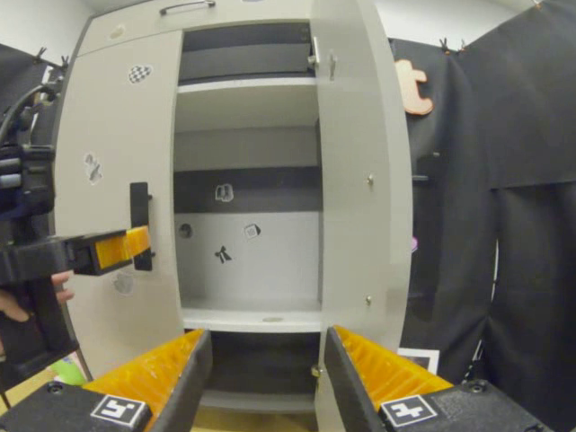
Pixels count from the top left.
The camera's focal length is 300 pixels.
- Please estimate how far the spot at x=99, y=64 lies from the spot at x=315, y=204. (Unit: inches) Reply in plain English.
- Around 23.9 inches, point to point.
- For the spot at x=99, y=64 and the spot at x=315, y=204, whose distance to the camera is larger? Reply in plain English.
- the spot at x=315, y=204
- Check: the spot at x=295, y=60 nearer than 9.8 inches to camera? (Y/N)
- N
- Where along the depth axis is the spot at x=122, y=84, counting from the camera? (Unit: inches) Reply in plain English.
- Its depth is about 15.7 inches.
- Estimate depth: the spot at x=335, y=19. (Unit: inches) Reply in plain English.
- Its depth is about 9.5 inches.
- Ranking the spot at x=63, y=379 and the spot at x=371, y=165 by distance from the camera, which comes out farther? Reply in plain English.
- The more distant is the spot at x=63, y=379.
